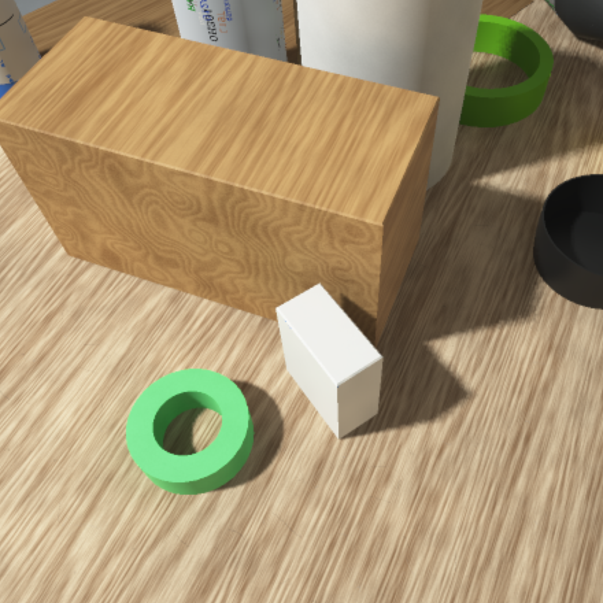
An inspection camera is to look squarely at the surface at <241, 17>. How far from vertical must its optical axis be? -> approx. 90 deg
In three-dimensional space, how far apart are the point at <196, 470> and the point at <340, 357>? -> approx. 0.083 metres
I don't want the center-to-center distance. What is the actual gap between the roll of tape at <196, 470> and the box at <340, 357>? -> approx. 0.028 metres
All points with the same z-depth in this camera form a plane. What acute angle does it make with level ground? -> approx. 34 deg
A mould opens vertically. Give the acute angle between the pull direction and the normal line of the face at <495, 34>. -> approx. 90 deg
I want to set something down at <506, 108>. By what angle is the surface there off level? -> approx. 90 deg
